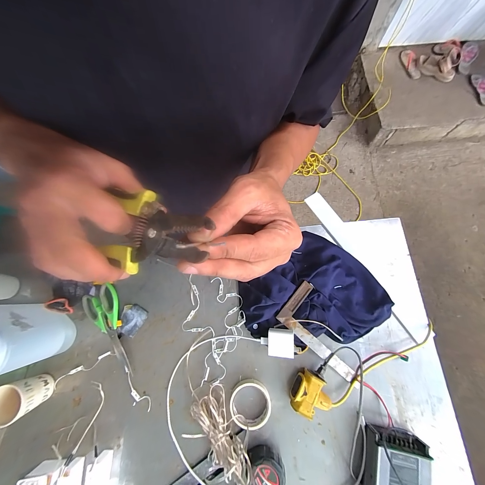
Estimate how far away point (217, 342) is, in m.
0.504
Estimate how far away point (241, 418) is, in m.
0.457
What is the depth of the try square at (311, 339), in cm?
49.4
